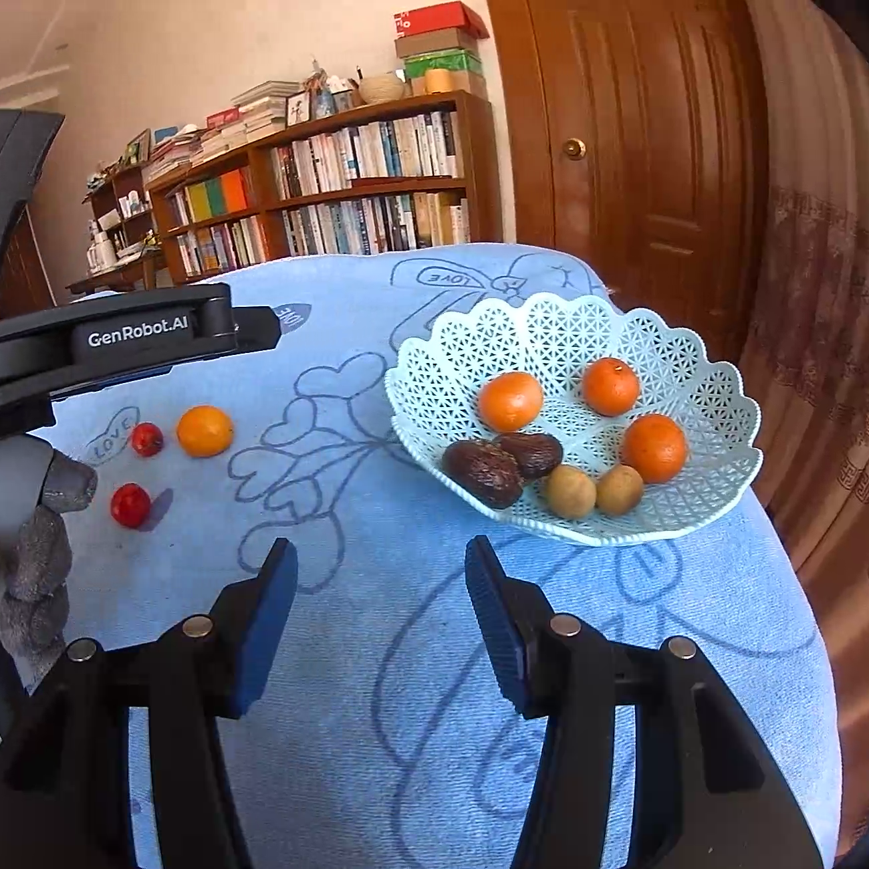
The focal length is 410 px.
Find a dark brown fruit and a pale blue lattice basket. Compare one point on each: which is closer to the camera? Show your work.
Dark brown fruit: at (479, 466), depth ≈ 17.0 cm
Pale blue lattice basket: at (553, 336), depth ≈ 27.8 cm
Comparison: 17.0 < 27.8
Answer: dark brown fruit
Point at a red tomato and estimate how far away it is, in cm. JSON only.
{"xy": [130, 505], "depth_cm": 22.4}
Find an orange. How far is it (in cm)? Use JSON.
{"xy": [654, 448], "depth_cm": 18.1}
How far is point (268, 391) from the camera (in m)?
0.325
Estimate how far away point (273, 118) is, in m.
1.042
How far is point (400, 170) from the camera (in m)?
1.053
